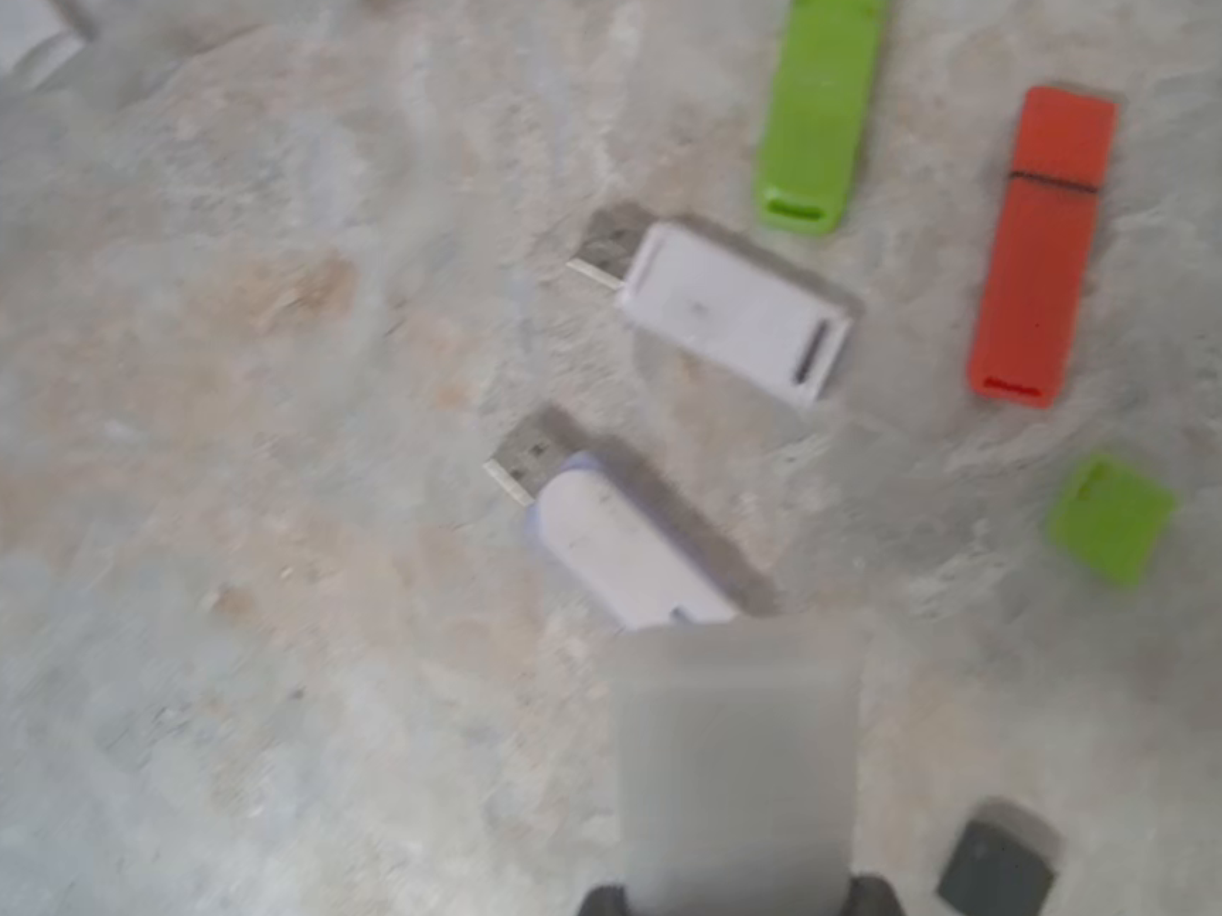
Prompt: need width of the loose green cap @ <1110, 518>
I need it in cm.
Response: 1.9 cm

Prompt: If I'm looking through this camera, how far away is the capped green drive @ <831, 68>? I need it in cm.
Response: 18.9 cm

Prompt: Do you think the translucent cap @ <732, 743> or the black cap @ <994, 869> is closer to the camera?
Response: The translucent cap

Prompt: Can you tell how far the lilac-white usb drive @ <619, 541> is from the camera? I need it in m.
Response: 0.190 m

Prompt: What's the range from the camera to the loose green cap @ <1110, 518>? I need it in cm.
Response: 17.7 cm

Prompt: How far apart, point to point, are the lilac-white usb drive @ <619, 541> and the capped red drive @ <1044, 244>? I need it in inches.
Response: 3.9 in

